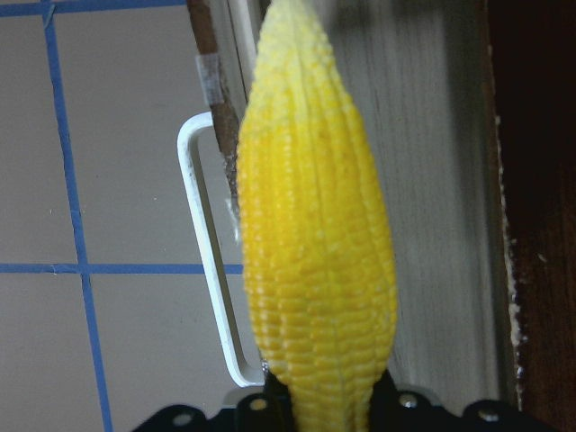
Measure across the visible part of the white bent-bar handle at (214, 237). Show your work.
Real size ≈ 15.9 cm
Endpoints: (191, 118), (244, 386)
Size in pixels = √((244 - 191)² + (386 - 118)²) = 273 px
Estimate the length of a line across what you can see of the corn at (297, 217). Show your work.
Real size ≈ 4.3 cm
Endpoints: (241, 221), (385, 211)
Size in pixels = √((385 - 241)² + (221 - 211)²) = 144 px
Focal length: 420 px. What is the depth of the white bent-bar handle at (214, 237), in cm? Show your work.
Depth = focal length · real size / size in pixels = 420 · 15.9 / 273 = 24.5 cm
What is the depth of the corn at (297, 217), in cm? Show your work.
Depth = focal length · real size / size in pixels = 420 · 4.3 / 144 = 12.5 cm
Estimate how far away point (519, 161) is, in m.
0.152
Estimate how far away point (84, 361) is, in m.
0.442
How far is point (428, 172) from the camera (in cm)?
24.3
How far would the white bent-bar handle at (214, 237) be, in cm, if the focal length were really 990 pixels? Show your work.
Depth = focal length · real size / size in pixels = 990 · 15.9 / 273 = 57.7 cm
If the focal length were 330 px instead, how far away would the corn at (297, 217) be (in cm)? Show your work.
Depth = focal length · real size / size in pixels = 330 · 4.3 / 144 = 9.9 cm
